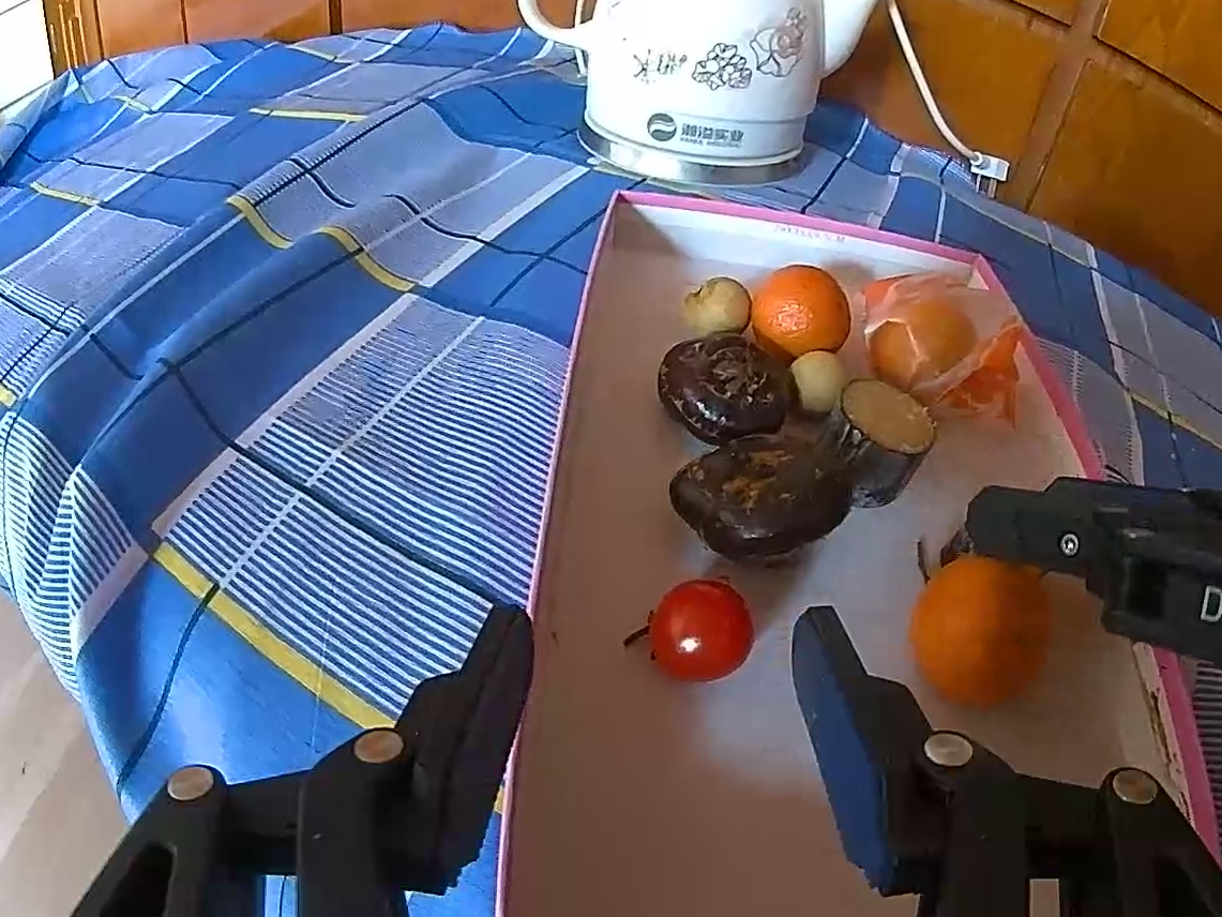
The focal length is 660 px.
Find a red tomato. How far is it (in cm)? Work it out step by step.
Location: (704, 626)
Edge pixels: (648, 630), (753, 630)
Size in pixels = 753 − 648 = 105 px
Physical size ≈ 2.6 cm
Distance from the camera = focal length × physical size / size in pixels = 660 × 2.6 / 105 = 16.3 cm
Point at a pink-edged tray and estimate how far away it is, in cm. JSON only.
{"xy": [679, 882], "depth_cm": 12.9}
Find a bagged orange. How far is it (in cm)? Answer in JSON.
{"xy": [941, 341], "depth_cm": 21.7}
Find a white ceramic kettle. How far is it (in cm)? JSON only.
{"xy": [709, 41], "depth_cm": 31.2}
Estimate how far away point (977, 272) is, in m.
0.30
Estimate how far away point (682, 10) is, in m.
0.31
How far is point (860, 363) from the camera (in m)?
0.25
